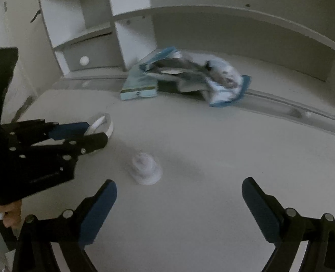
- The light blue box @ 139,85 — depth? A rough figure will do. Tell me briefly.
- The distance between the lens and the light blue box @ 139,85 is 23 centimeters.
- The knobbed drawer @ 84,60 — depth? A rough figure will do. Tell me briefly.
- The distance between the lens and the knobbed drawer @ 84,60 is 31 centimeters.
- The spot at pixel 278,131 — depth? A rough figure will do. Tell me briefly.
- The distance between the lens and the spot at pixel 278,131 is 16 centimeters.
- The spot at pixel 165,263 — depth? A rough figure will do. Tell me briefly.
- The distance between the lens and the spot at pixel 165,263 is 10 centimeters.
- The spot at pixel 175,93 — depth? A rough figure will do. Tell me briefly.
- The distance between the lens and the spot at pixel 175,93 is 23 centimeters.
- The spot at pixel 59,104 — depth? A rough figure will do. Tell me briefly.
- The distance between the lens and the spot at pixel 59,104 is 29 centimeters.
